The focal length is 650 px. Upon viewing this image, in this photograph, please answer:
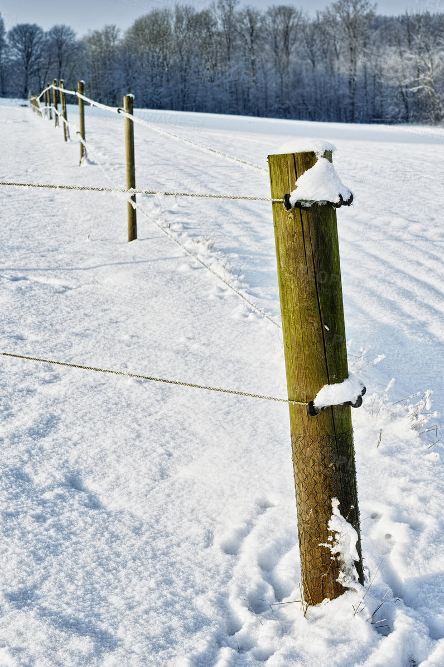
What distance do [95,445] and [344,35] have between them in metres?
57.0

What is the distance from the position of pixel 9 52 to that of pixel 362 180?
5704 cm

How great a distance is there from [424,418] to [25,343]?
7.56ft

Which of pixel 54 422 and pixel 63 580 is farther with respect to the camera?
pixel 54 422

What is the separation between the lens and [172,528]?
248 centimetres

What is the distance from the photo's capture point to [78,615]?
2.04 metres

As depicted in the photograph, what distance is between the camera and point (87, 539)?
238 centimetres

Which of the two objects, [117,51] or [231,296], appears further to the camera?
[117,51]

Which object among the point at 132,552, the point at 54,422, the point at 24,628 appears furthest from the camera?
the point at 54,422

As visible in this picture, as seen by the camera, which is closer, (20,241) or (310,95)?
(20,241)

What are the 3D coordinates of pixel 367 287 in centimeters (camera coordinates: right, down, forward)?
(125, -40, 557)

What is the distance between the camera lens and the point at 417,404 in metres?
3.20

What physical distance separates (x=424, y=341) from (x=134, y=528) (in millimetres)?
2831

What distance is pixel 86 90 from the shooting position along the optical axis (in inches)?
2143

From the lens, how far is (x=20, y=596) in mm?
2095

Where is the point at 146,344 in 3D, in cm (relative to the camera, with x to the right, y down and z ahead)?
(-46, 7, 399)

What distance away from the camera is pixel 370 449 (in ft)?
9.90

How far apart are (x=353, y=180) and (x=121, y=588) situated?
9138 millimetres

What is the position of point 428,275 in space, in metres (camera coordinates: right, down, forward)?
(1.86, -0.52, 5.85)

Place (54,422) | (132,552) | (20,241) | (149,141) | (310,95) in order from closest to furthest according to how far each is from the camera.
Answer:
(132,552) < (54,422) < (20,241) < (149,141) < (310,95)

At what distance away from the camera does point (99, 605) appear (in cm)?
208

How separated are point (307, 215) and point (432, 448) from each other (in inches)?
67.3

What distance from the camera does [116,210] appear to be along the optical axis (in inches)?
287
